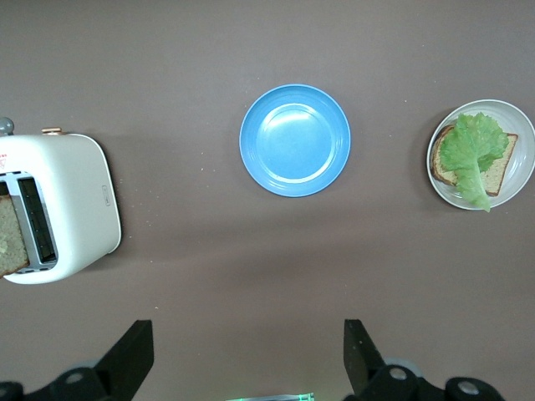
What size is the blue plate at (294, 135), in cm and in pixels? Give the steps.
Physical span ≈ 19.9 cm
Opposite edges: (295, 84), (295, 196)
Apparent span = 196 − 84 = 112 px
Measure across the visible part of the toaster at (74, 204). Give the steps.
Physical span ≈ 16.0 cm
Opposite edges: (14, 207), (116, 202)
Apparent span = √((116 − 14)² + (207 − 202)²) = 102 px
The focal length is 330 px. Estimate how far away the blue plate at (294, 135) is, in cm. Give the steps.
Depth = focal length × physical span ÷ apparent span = 330 × 19.9 ÷ 112 = 58.6 cm
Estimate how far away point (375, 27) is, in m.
0.56
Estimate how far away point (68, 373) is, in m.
0.10
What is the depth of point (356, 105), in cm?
58.7
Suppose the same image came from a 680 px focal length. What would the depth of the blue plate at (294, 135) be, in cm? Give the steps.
Depth = focal length × physical span ÷ apparent span = 680 × 19.9 ÷ 112 = 120.8 cm
